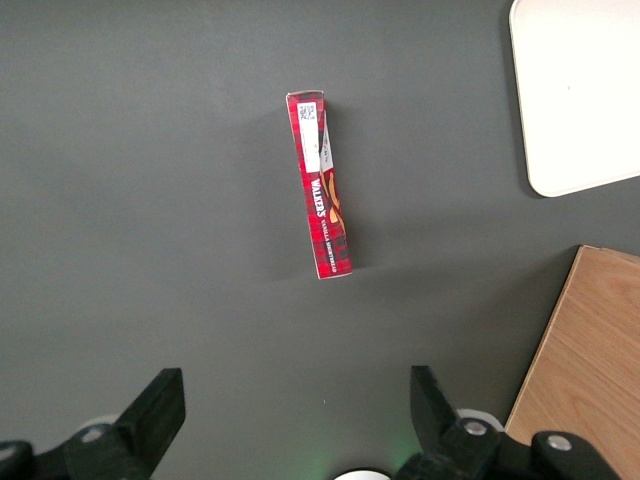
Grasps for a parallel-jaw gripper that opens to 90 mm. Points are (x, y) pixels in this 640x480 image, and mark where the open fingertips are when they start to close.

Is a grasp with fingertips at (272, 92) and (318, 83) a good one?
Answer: No

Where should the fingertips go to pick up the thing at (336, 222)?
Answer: [[296, 191], [341, 183]]

